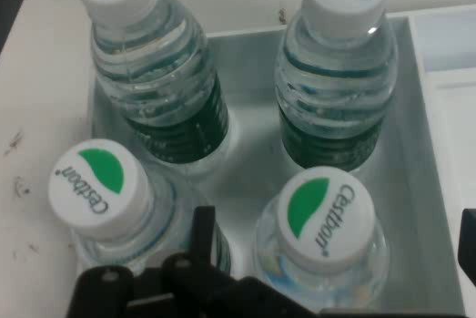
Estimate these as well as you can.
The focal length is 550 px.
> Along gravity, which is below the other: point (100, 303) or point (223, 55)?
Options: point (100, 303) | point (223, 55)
point (223, 55)
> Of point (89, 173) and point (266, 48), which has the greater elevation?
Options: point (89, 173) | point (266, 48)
point (89, 173)
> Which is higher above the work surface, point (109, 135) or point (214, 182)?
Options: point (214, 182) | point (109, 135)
point (109, 135)
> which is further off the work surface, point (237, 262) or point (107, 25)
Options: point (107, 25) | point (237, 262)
point (107, 25)
